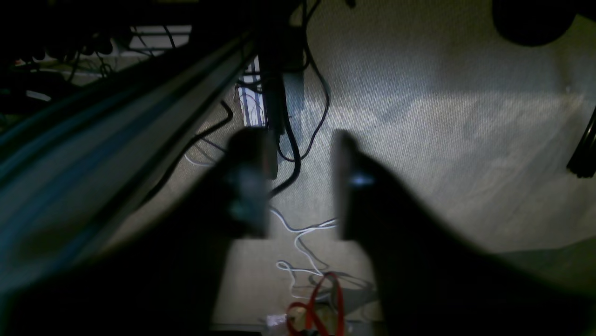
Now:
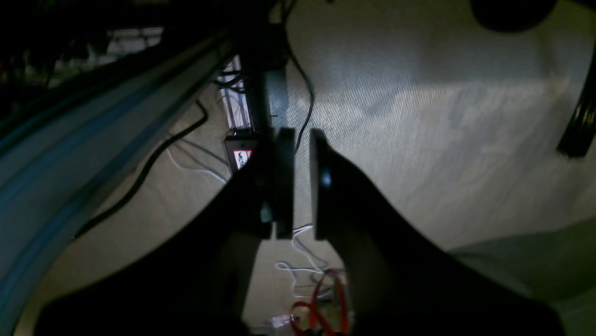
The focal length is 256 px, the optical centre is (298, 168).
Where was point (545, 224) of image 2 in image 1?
[550, 240]
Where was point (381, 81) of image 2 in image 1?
[397, 88]
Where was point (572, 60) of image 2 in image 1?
[590, 78]
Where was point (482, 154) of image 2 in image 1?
[492, 167]
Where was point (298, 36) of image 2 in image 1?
[318, 38]
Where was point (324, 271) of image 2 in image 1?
[323, 274]
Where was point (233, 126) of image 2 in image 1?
[247, 124]
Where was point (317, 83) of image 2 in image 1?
[333, 87]
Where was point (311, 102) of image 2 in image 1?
[326, 106]
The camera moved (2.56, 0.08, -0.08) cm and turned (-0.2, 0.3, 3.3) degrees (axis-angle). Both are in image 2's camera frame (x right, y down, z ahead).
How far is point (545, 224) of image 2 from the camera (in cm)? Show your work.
Same point in image 1: (550, 240)
Lens distortion: small
Without the rotation = (550, 240) rotated by (0.2, -0.3, -3.3) degrees = (551, 224)
Shift in x = 551 - 545 = 6 px, too small to triangulate
Depth by eye ≈ 99.4 cm
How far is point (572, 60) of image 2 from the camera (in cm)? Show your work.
Same point in image 1: (590, 78)
Lens distortion: too large to triangulate
Depth by eye ≈ 62.6 cm
